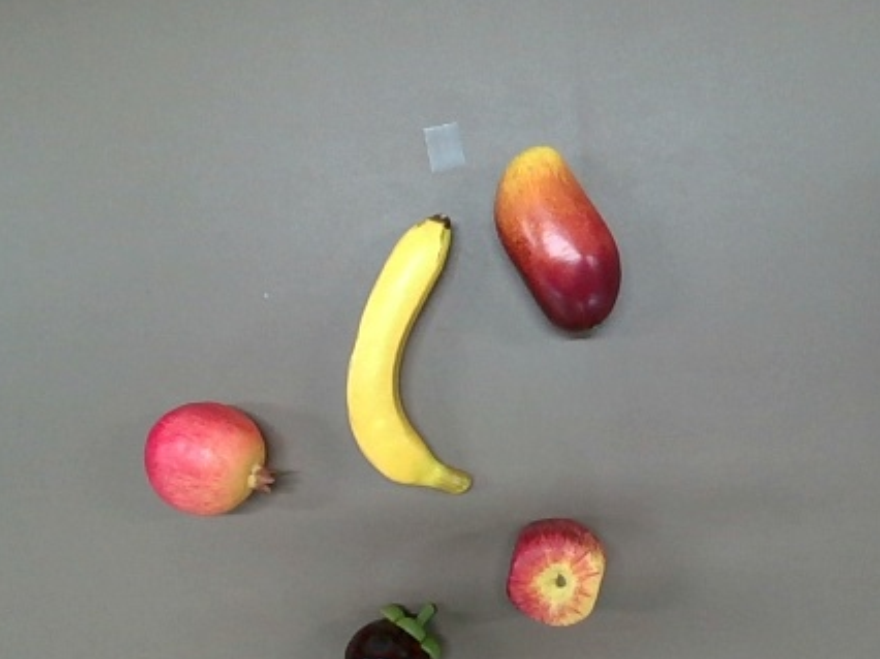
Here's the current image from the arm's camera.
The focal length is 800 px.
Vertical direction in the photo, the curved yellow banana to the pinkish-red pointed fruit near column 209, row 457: down.
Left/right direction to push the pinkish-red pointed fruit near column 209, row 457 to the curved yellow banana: right.
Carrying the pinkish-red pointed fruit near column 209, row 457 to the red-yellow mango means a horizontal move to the right in the frame.
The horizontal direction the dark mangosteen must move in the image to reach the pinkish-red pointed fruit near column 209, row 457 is left.
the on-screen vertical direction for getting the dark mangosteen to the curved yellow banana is up
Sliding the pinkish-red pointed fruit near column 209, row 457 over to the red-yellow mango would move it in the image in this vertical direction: up.
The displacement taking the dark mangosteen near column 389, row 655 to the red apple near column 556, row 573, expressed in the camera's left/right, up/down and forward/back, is 11.2 centimetres right, 6.2 centimetres up and 2.5 centimetres back.
